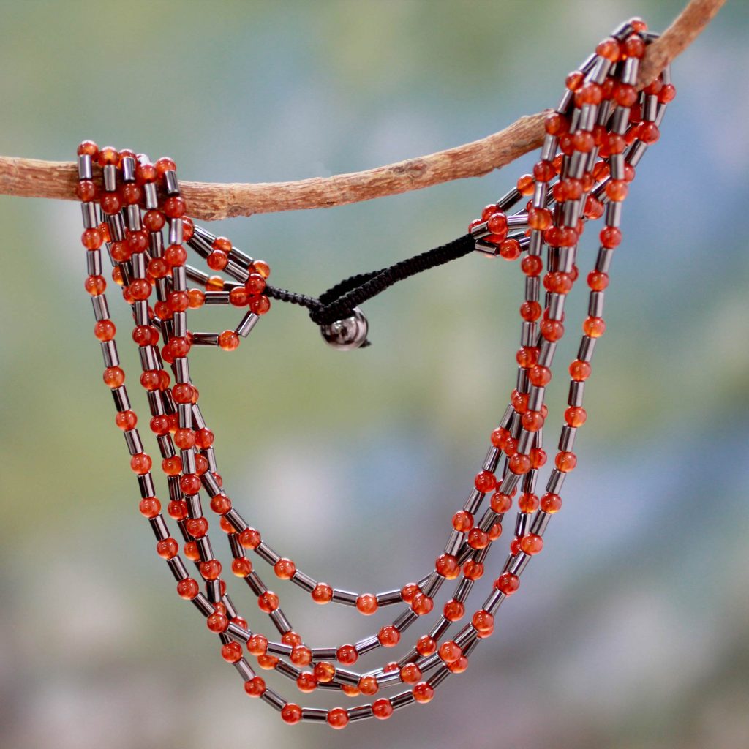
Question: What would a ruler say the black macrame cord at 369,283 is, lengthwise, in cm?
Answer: 4.1 cm or so.

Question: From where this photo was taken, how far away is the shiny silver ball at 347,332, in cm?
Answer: It's about 28.9 cm away.

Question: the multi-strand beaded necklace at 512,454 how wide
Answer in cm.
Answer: Around 11.7 cm, I'd say.

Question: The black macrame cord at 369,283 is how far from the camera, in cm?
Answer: I'd estimate 28.6 cm.

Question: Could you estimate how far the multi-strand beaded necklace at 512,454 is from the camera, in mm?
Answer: 282 mm.

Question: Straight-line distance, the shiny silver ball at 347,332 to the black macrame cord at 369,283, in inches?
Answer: 0.4 in

